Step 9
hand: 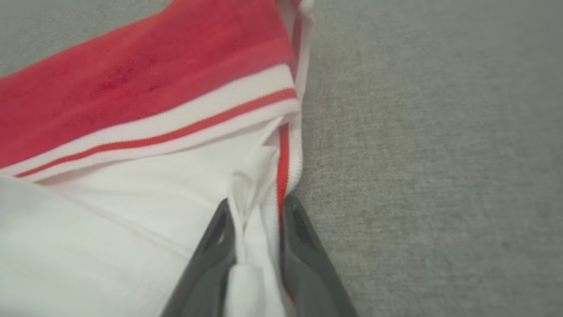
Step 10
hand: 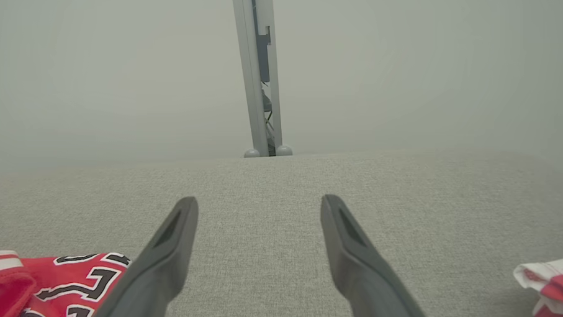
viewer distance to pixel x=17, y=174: 17.7 inches.
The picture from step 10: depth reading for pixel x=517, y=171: 14.5 inches.
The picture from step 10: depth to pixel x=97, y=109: 26.8 inches.
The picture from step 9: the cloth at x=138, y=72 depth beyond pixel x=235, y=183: 0.8 inches.
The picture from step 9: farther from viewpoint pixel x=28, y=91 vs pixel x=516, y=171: Pixel x=28, y=91.
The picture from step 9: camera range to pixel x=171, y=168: 4.0 inches.
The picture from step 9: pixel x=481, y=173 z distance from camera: 3.6 inches.
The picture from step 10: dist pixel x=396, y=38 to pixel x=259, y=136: 13.5 inches.
